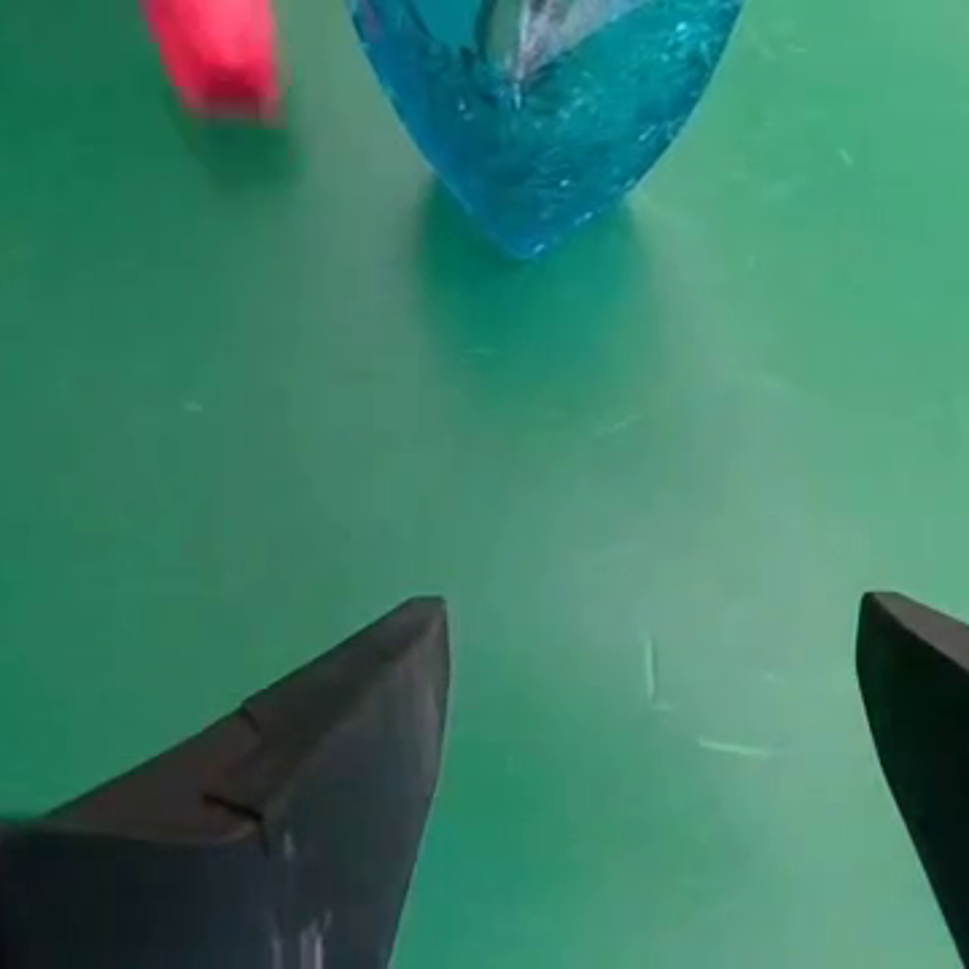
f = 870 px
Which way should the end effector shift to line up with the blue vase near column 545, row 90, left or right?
left

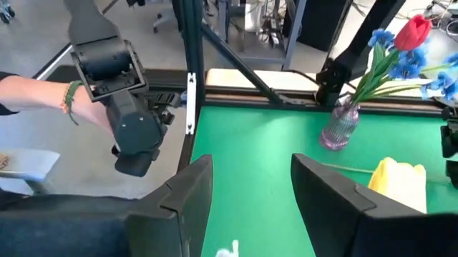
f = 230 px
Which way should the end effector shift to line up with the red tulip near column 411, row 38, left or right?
right

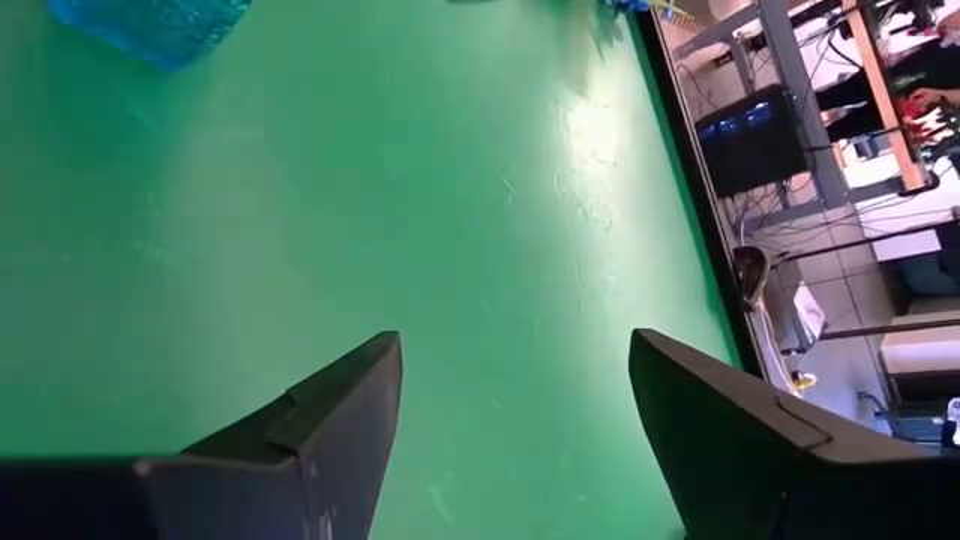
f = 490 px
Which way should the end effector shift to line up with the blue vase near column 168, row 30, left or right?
left

